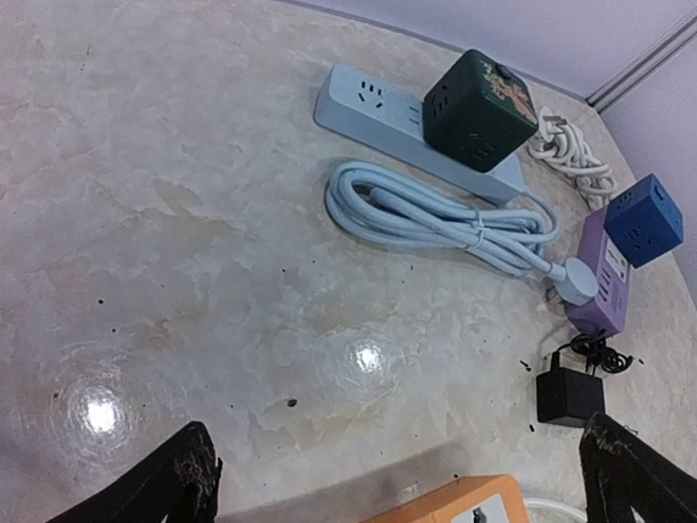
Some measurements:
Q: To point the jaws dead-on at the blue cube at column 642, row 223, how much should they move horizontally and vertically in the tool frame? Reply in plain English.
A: The alignment correction needed for the blue cube at column 642, row 223 in the end effector's frame is 23.3 cm right and 6.0 cm down.
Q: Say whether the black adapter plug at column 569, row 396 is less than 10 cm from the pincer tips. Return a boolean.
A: false
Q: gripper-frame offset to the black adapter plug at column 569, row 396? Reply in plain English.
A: The TCP reaches the black adapter plug at column 569, row 396 after a tool-frame translation of 11.5 cm right, 11.8 cm down and 11.5 cm forward.
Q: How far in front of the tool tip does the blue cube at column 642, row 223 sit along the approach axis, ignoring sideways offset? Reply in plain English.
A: In the gripper's forward direction, the gap from the tips to the blue cube at column 642, row 223 measures 25.7 cm.
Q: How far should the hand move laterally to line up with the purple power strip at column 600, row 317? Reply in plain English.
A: The sideways correction needed to align the end effector with the purple power strip at column 600, row 317 is 16.8 cm right.
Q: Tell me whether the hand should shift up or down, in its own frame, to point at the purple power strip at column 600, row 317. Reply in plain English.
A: To aim directly at the purple power strip at column 600, row 317, the end effector must shift, in its own frame, down.
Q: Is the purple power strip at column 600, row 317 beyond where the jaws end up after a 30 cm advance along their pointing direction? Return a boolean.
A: false
